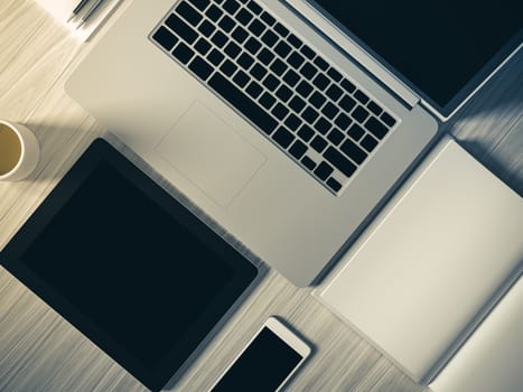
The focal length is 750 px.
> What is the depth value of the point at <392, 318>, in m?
0.843
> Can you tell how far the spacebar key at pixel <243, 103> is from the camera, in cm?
83.2
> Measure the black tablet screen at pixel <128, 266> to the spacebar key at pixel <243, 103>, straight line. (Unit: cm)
22.8
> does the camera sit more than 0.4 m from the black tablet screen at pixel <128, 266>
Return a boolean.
True
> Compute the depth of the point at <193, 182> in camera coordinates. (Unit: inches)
33.4
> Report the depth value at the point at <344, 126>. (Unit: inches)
32.6
